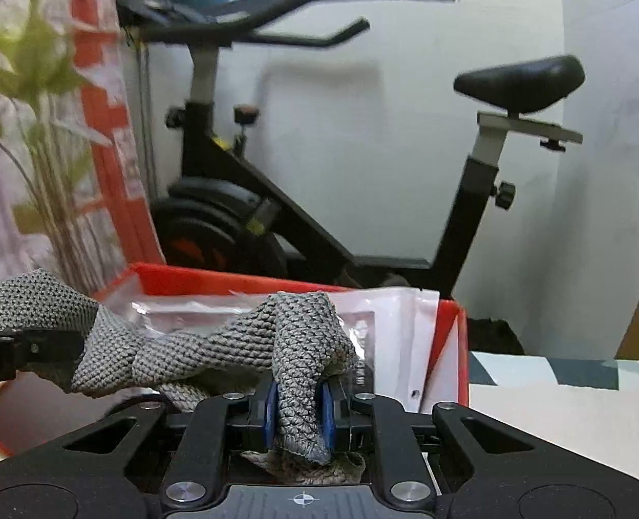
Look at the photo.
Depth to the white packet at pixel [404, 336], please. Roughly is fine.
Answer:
27cm
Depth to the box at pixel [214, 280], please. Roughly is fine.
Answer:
32cm
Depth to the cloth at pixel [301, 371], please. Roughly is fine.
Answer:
13cm
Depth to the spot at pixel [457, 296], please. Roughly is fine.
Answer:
106cm
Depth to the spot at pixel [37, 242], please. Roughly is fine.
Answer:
48cm
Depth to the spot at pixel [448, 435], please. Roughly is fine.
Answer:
8cm
